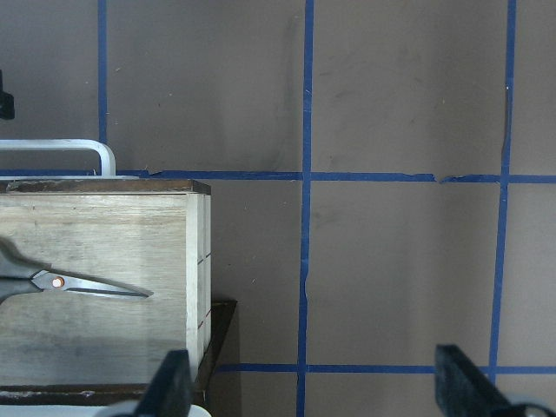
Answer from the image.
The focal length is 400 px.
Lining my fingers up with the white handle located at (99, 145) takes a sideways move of 22.3 cm left.
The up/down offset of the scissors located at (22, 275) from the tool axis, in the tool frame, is 2.4 cm down.
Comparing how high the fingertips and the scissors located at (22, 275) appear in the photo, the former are lower.
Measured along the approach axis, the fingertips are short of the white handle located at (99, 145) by 31.4 cm.
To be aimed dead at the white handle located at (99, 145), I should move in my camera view up.
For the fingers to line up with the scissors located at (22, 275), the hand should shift 25.0 cm left.
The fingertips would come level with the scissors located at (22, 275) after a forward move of 20.4 cm.
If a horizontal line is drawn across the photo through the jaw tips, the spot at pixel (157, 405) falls below it.
